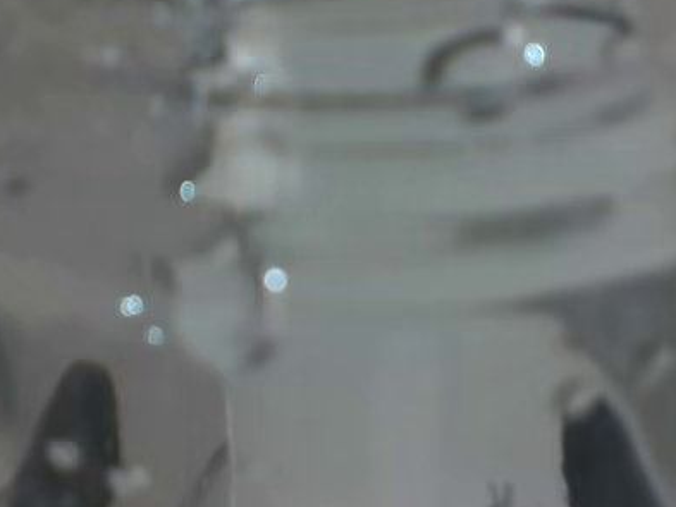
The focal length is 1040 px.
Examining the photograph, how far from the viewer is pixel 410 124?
21.4 centimetres

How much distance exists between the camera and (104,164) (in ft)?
0.685

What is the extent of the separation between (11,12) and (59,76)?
0.019m

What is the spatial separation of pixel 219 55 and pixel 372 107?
0.118ft

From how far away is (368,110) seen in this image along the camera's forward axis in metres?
0.217

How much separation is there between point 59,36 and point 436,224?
0.093m

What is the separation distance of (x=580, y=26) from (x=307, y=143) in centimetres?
6.3

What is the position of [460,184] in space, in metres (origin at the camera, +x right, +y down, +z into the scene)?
(0.024, -0.014, 0.206)

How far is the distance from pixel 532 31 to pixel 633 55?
21 mm

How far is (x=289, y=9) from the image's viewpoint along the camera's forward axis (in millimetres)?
230

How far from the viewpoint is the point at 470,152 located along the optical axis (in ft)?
0.690

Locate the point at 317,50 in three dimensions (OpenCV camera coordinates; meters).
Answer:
(-0.004, -0.044, 0.226)

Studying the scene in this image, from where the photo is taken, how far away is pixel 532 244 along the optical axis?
0.197 meters

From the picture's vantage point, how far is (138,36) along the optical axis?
0.740 ft

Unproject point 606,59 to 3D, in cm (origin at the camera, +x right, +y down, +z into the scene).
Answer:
(5.5, -4.0, 21.6)

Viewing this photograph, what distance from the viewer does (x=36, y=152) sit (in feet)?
0.687

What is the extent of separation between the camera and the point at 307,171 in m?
0.208

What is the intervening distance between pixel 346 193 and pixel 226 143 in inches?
1.09
